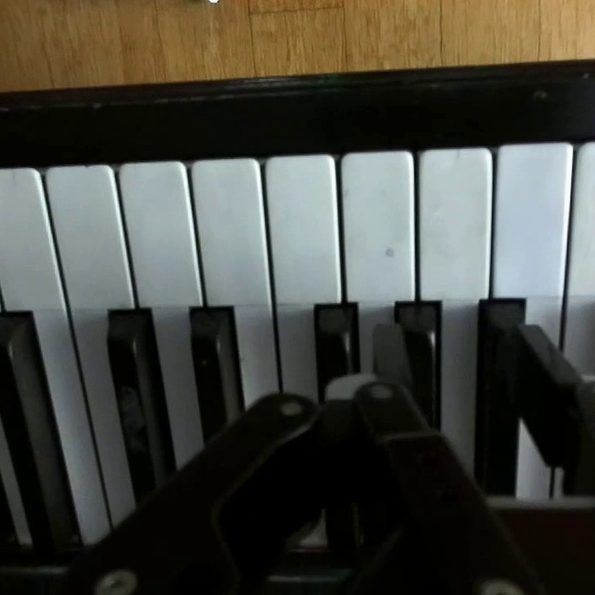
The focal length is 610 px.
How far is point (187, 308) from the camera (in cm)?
20.5
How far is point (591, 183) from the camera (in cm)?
18.3
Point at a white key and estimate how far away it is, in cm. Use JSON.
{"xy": [11, 187], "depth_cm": 19.6}
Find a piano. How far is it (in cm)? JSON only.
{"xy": [117, 259], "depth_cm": 20.1}
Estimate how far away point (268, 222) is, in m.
0.194
